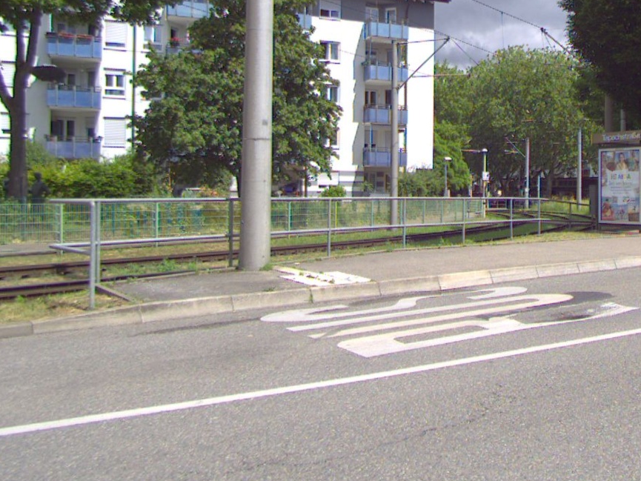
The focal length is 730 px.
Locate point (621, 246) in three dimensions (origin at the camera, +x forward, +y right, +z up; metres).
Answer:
(12.61, 5.42, -0.13)

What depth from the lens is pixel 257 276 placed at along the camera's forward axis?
29.8ft

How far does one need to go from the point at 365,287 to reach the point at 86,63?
38.7 metres

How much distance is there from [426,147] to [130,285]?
42.8 meters

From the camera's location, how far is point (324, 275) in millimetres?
9165

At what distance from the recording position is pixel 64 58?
144 feet

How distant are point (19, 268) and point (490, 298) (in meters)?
9.00

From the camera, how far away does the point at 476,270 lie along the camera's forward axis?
33.5ft

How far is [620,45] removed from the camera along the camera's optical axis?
17.7 metres

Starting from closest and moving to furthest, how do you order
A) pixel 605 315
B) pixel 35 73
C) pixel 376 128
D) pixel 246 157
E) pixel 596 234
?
pixel 605 315, pixel 246 157, pixel 596 234, pixel 35 73, pixel 376 128

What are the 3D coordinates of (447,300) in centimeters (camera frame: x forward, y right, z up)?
(832, 148, -66)

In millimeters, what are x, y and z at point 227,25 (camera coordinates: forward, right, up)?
(27901, -3481, 7821)

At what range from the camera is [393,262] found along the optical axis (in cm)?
1035

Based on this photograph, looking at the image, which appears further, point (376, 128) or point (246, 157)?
point (376, 128)

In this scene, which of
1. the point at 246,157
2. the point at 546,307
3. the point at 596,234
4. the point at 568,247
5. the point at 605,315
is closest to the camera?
the point at 605,315

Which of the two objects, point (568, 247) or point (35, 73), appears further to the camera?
point (35, 73)

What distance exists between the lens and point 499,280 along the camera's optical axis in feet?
32.3

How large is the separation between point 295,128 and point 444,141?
116 ft

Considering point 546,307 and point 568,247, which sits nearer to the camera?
point 546,307

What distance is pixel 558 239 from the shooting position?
13799 millimetres

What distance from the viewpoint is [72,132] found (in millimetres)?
44320

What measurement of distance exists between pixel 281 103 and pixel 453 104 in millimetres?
40624

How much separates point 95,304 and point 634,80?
17501 mm
